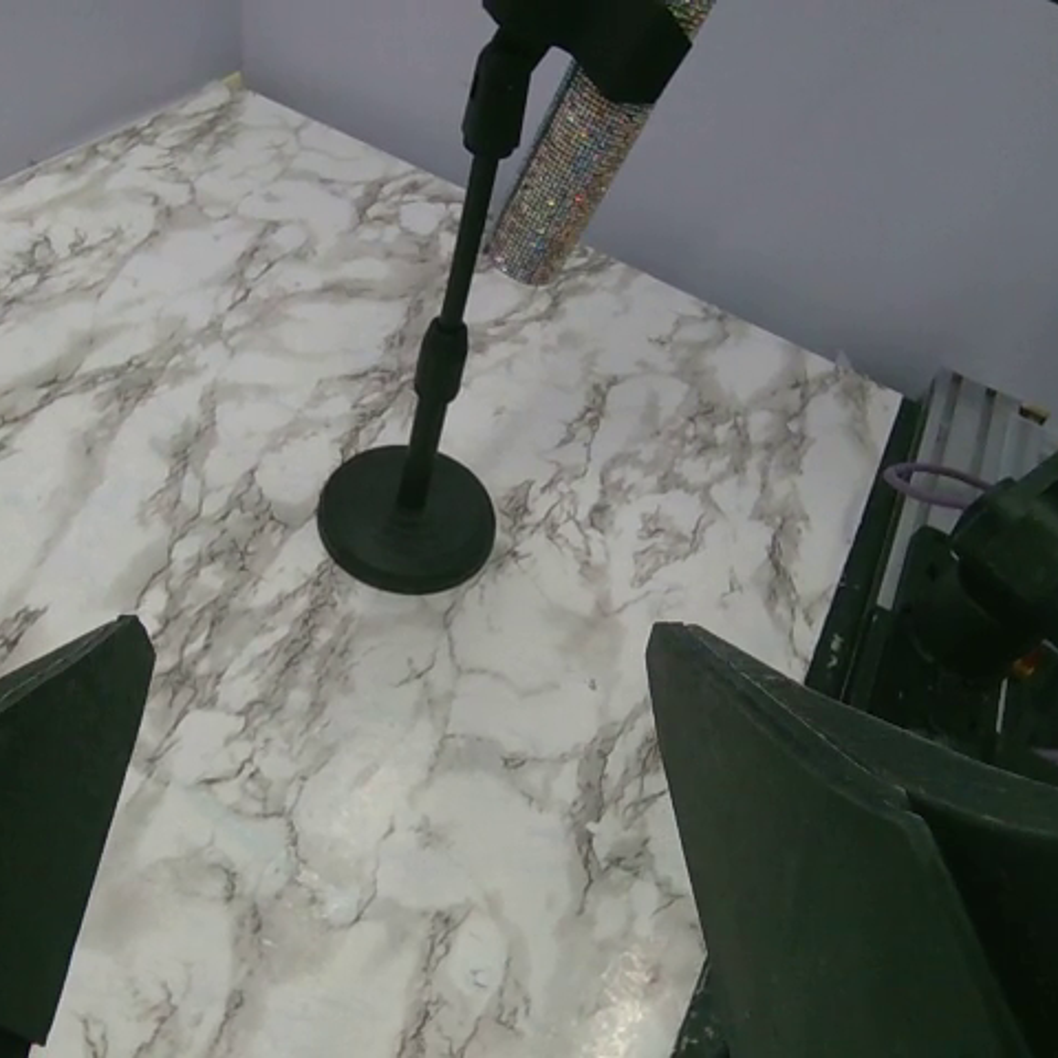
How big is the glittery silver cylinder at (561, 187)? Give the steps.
True size ≈ 8.5 cm
Endpoints: (515, 279), (605, 100)
Size in pixels = √((605 − 515)² + (279 − 100)²) = 200 px
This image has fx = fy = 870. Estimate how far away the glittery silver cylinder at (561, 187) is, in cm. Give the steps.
Distance = focal length × true size ÷ size in pixels = 870 × 8.5 ÷ 200 = 37.0 cm
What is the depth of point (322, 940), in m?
0.38
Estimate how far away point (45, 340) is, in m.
0.59
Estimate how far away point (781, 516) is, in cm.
60.0
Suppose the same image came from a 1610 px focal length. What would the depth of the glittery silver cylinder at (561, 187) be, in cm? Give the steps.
Distance = focal length × true size ÷ size in pixels = 1610 × 8.5 ÷ 200 = 68.4 cm
